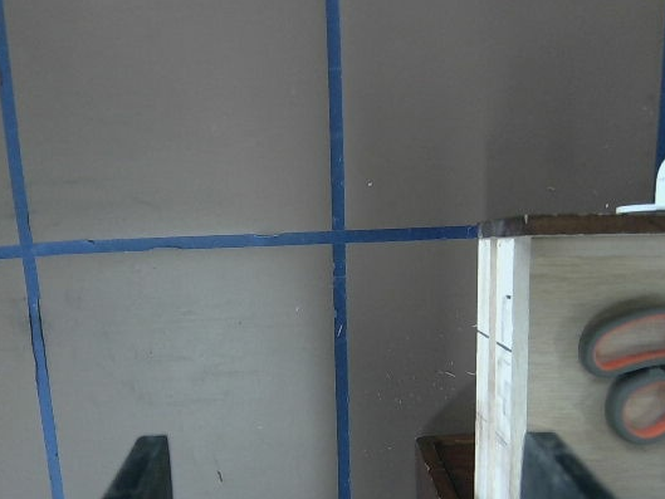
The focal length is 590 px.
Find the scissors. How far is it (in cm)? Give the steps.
Position in the image: (644, 348)
Endpoints: (637, 309), (637, 443)
Size in the image = 443 − 309 = 134 px
Physical size ≈ 7.6 cm
Distance from the camera = focal length × physical size ÷ size in the image = 590 × 7.6 ÷ 134 = 33.5 cm
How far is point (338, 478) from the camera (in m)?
0.477
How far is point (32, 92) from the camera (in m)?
0.425
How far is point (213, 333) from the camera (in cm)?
45.7
